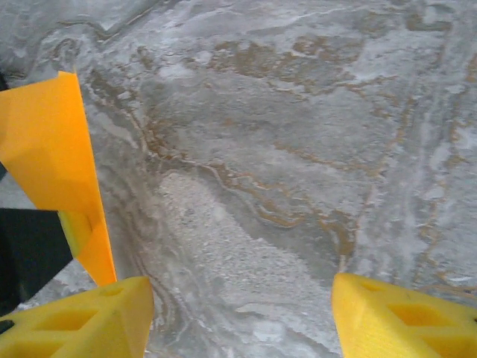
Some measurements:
What 3D move, in the hand's own frame, puts the fingertips on the paper at <56, 142>?
Answer: Left 141 millimeters, up 3 millimeters, forward 143 millimeters.
